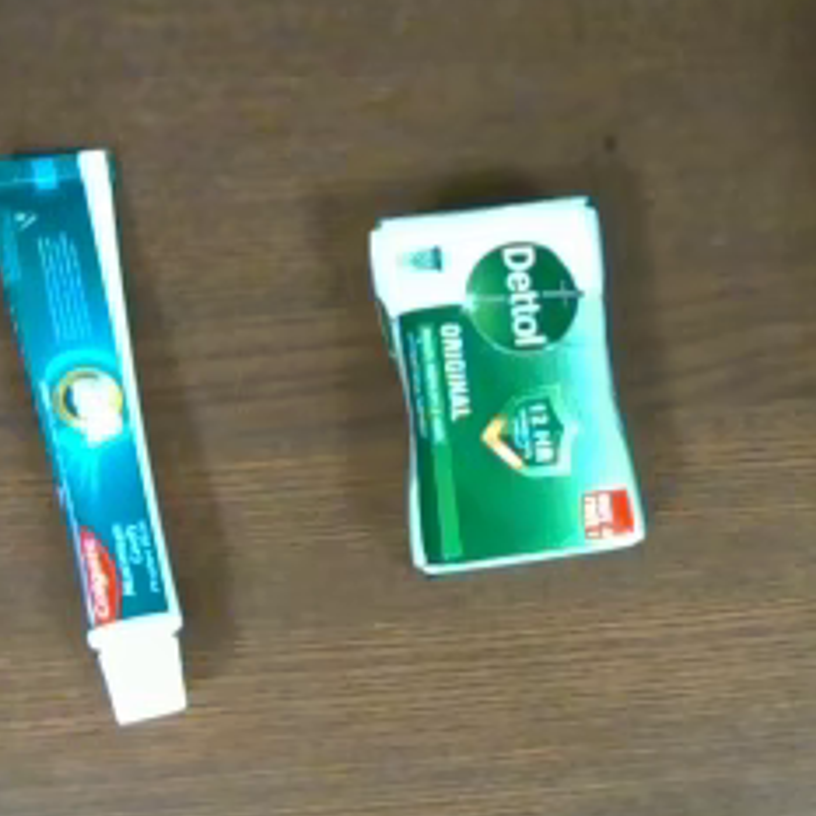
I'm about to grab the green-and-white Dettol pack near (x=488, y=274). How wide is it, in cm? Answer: 5
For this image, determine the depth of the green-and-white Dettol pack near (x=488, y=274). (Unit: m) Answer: 0.27
